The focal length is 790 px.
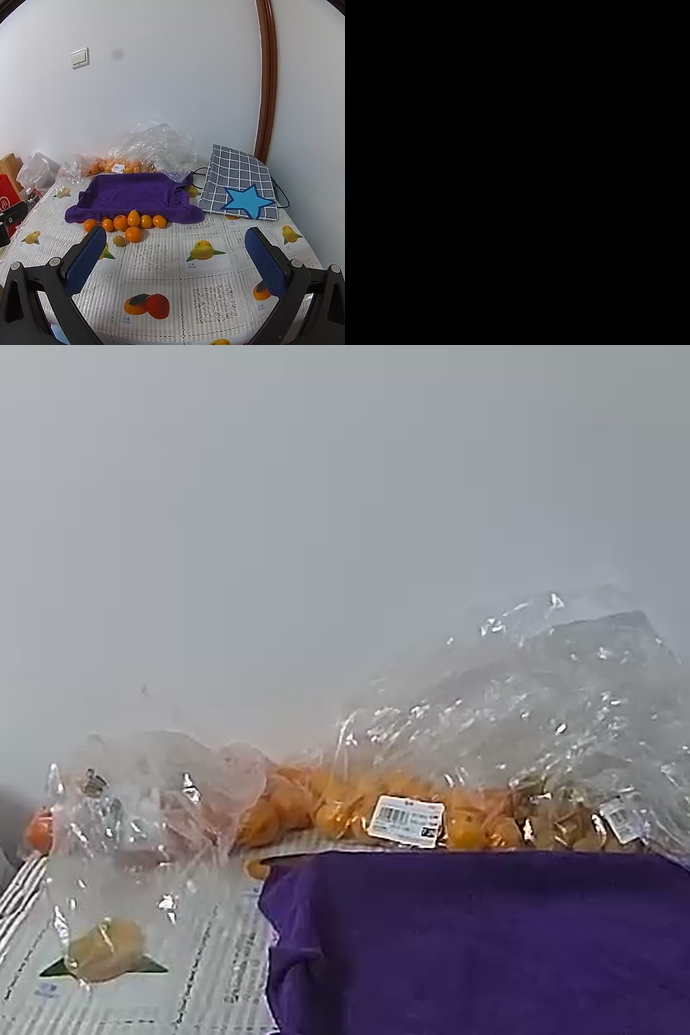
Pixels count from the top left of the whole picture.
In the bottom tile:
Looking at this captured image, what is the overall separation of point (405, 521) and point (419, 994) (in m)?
0.39

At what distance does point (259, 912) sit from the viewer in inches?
21.25

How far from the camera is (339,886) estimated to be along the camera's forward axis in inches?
20.72

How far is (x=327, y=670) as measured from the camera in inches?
27.59

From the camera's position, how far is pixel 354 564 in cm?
66.8

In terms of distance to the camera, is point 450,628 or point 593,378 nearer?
point 593,378

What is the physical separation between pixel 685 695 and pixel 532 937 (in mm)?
201

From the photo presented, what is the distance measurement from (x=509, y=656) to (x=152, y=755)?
306 mm

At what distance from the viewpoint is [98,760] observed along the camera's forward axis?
0.60 meters

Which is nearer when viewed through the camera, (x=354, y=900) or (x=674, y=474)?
(x=354, y=900)

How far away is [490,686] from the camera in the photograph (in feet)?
2.19

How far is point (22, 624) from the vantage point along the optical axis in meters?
0.70

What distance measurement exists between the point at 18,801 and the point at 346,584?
400 millimetres

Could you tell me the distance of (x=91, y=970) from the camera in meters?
0.47

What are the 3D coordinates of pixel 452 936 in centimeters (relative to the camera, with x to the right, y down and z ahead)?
(7.1, 16.3, 49.9)

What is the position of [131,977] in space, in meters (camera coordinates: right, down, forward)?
(-0.142, 0.180, 0.472)

